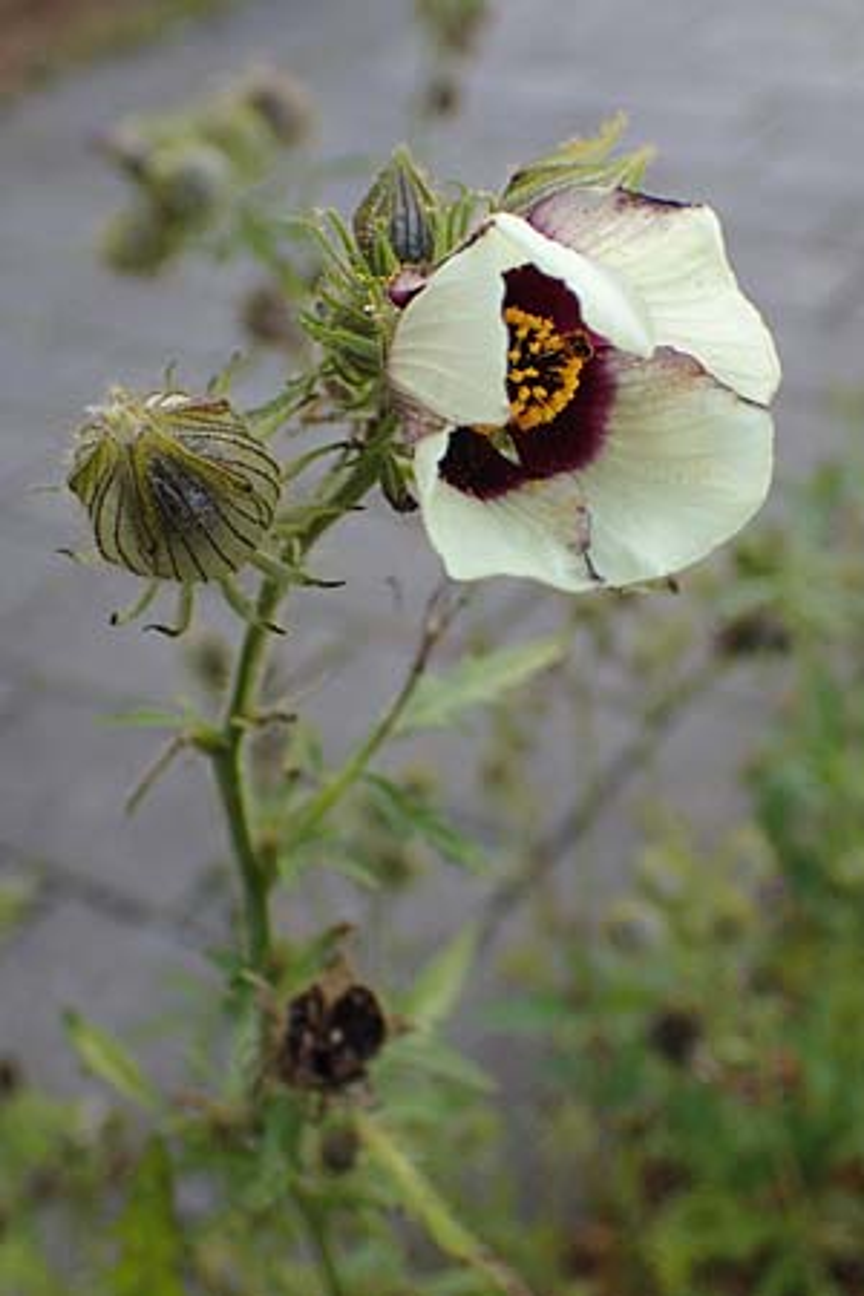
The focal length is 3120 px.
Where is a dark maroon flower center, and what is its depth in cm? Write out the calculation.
Position in the image: (537, 396)
Opposite edges: (502, 493), (571, 292)
Size in the image = sqrt((571 - 502)^2 + (493 - 292)^2) = 213 px
Actual size ≈ 2.1 cm
Depth = focal length * actual size / size in the image = 3120 * 2.1 / 213 = 30.8 cm
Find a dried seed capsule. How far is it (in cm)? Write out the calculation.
Position in the image: (174, 485)
Opposite edges: (82, 430), (263, 537)
Size in the image = sqrt((263 - 82)^2 + (537 - 430)^2) = 210 px
Actual size ≈ 2.0 cm
Depth = focal length * actual size / size in the image = 3120 * 2.0 / 210 = 29.7 cm
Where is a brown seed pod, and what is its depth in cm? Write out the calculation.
Position in the image: (329, 1035)
Opposite edges: (298, 1087), (364, 986)
Size in the image = sqrt((364 - 298)^2 + (1087 - 986)^2) = 121 px
Actual size ≈ 1.4 cm
Depth = focal length * actual size / size in the image = 3120 * 1.4 / 121 = 36.1 cm
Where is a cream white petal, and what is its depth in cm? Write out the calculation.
Position in the image: (620, 493)
Opposite edges: (442, 554), (770, 433)
Size in the image = sqrt((770 - 442)^2 + (554 - 433)^2) = 350 px
Actual size ≈ 3.4 cm
Depth = focal length * actual size / size in the image = 3120 * 3.4 / 350 = 30.3 cm
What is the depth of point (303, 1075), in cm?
36.4
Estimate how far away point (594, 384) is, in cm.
30.9
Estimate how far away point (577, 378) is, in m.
0.309
